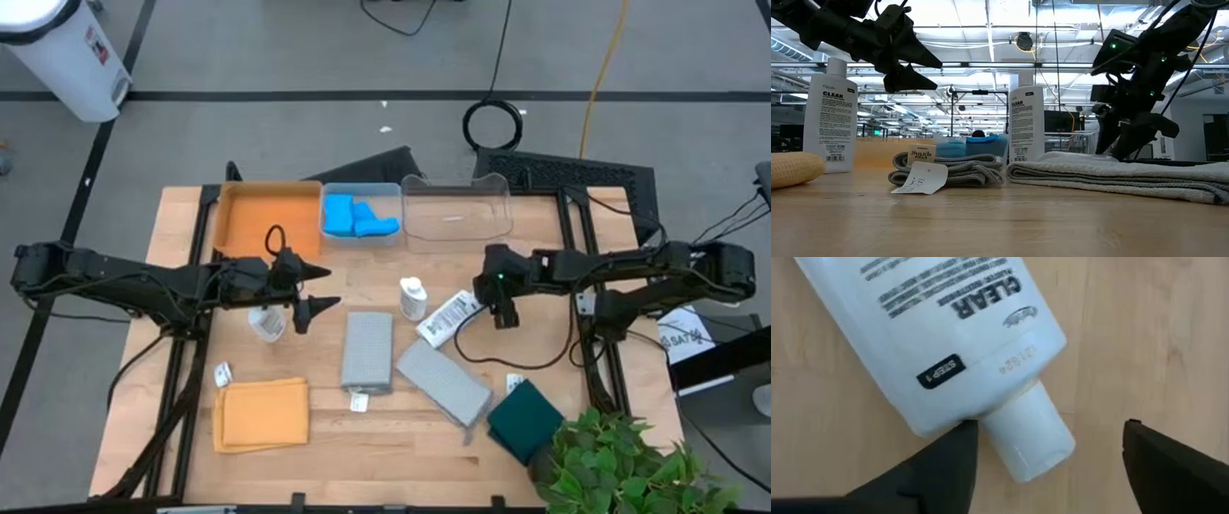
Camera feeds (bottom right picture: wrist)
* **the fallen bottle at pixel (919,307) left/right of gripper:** left
